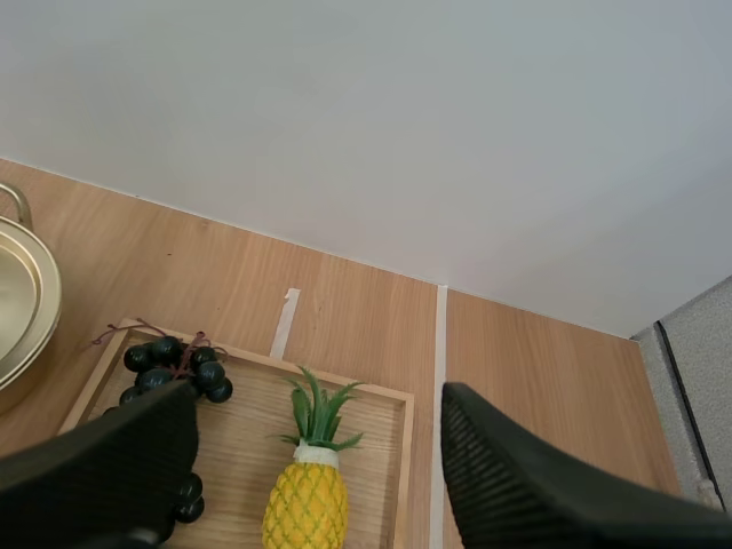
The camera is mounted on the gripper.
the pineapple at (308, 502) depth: 0.292 m
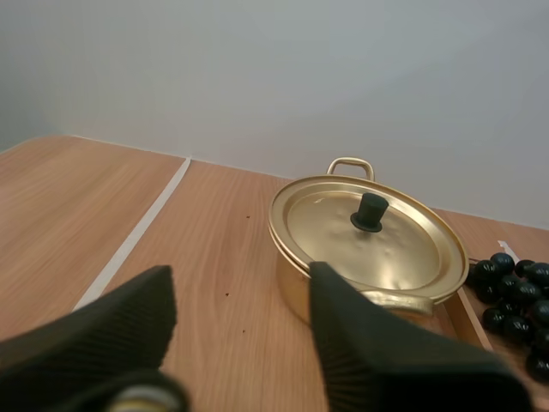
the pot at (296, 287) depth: 0.264 m
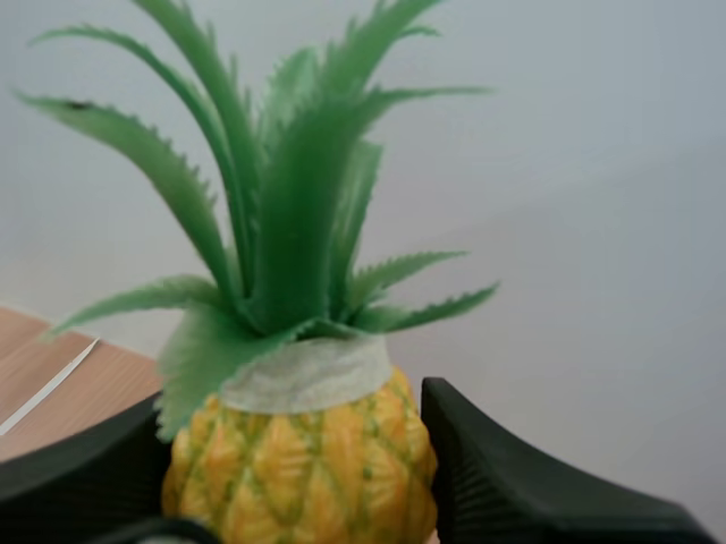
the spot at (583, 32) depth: 0.214 m
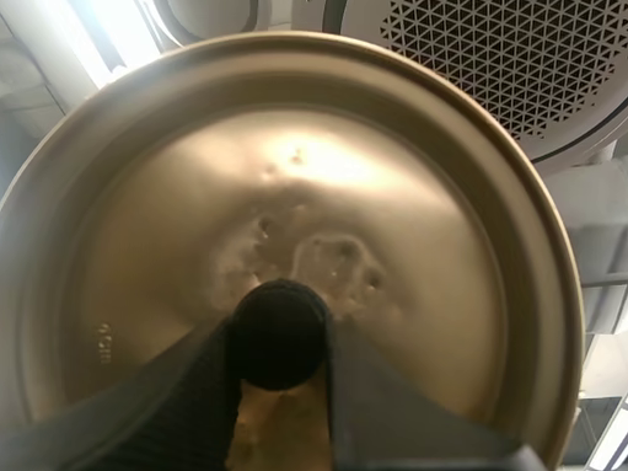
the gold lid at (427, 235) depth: 0.144 m
